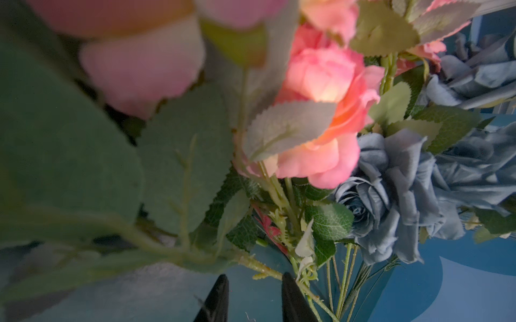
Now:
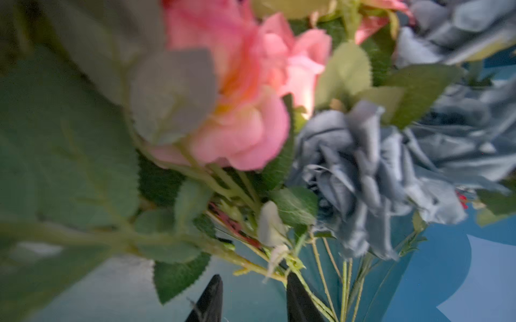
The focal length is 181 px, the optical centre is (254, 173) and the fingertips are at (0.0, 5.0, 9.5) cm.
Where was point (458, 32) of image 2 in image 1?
[476, 85]
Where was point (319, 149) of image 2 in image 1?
[359, 164]
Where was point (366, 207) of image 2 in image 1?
[399, 217]
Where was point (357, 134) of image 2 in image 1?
[394, 155]
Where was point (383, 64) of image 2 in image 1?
[413, 101]
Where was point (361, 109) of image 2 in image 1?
[403, 136]
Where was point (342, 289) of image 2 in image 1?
[340, 296]
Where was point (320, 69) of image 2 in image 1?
[379, 100]
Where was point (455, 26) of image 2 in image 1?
[475, 80]
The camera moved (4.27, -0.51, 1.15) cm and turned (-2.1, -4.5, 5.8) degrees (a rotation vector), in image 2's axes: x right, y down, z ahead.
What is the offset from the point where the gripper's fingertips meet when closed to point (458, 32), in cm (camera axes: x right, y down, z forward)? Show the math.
In image 1: (476, 85)
Lens distortion: small
Without the rotation = (476, 85) rotated by (2.1, 4.5, -5.8) degrees = (509, 40)
Parallax in x = 509 - 458 = 51 px
Pixels from centre = 509 - 254 = 255 px
Depth = (focal length * move right - pixels from centre * move ahead) / parallax = (181 * 4.27 - 255 * 1.15) / 51 = (772.87 - 293.25) / 51 = 479.62 / 51 = 9.4 cm
Right of the camera: about 10.6 cm
Down from the camera: about -6.9 cm
Offset = (right, down, depth) - fingertips = (10.6, -6.9, 9.4) - (0.0, 5.0, 9.5) = (10.6, -11.9, -0.1) cm
Between the fingers? no
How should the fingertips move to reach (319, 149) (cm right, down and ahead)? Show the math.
In image 1: (359, 164)
Lens distortion: small
Without the rotation = (359, 164) rotated by (2.1, 4.5, -5.8) degrees = (377, 145)
Parallax in x = 377 - 319 = 58 px
Pixels from centre = 377 - 254 = 123 px
Depth = (focal length * move right - pixels from centre * move ahead) / parallax = (181 * 4.27 - 123 * 1.15) / 58 = (772.87 - 141.45) / 58 = 631.42 / 58 = 10.9 cm
Right of the camera = (x - centre x) * depth / focal length = (319 - 254) * 10.9 / 181 = 3.9 cm
Down from the camera = (y - centre y) * depth / focal length = (149 - 173) * 10.9 / 181 = -1.4 cm
Offset = (right, down, depth) - fingertips = (3.9, -1.4, 10.9) - (0.0, 5.0, 9.5) = (3.9, -6.4, 1.4) cm
Between the fingers? no
